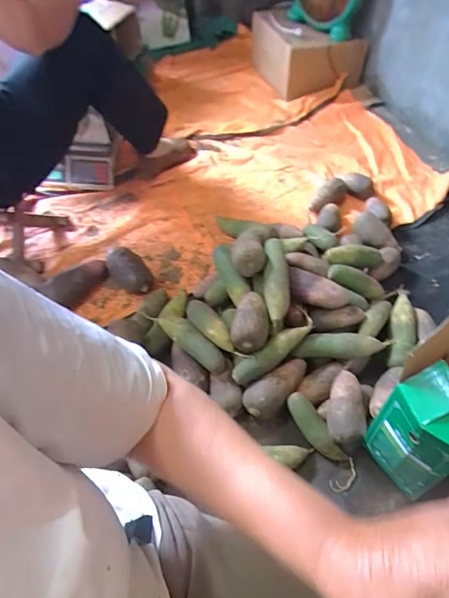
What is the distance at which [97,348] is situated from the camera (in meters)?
0.261

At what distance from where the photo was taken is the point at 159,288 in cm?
102.9

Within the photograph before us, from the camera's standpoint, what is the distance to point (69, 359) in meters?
0.231

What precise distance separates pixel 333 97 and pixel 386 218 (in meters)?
0.684

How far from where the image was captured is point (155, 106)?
107.7 cm

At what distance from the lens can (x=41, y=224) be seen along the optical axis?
111.3cm

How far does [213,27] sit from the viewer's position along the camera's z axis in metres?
1.663

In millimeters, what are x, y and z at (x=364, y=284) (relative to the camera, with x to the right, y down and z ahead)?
(353, -30, 917)

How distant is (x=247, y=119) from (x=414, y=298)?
0.886m

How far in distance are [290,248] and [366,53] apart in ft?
3.157

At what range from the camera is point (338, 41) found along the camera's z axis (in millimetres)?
1512

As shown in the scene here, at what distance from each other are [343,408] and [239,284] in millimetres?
364

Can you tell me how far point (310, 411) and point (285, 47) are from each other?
131.7 centimetres

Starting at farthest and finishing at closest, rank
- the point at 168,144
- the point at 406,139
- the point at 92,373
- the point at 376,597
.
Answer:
the point at 406,139, the point at 168,144, the point at 92,373, the point at 376,597

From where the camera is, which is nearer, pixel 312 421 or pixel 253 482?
pixel 253 482

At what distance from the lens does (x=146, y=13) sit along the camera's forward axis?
4.922ft

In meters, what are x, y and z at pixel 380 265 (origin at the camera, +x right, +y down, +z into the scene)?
(0.407, -0.080, 0.957)

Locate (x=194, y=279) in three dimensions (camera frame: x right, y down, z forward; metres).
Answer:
(-0.076, -0.042, 1.068)

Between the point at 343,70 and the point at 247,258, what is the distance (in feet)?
3.604

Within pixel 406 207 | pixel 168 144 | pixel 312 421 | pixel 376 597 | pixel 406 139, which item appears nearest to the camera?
pixel 376 597

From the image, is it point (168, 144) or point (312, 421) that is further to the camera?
point (168, 144)

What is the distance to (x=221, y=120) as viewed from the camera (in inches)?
56.98

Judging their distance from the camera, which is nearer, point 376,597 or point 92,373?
point 376,597
